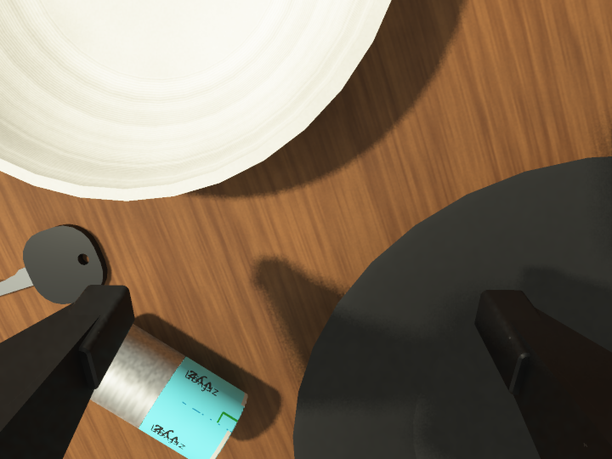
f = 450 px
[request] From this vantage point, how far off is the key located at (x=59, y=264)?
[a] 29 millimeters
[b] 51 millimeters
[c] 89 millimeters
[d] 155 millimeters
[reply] d
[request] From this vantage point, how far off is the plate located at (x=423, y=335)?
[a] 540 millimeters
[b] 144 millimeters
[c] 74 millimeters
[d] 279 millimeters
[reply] b
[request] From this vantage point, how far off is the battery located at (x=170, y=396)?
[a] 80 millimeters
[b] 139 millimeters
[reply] b
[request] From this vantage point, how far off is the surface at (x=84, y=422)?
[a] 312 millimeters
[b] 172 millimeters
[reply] b
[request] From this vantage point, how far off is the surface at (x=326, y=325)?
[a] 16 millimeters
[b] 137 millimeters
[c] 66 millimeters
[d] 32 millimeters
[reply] b
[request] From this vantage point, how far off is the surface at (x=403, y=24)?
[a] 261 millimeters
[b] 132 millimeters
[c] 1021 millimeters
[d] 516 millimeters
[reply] b
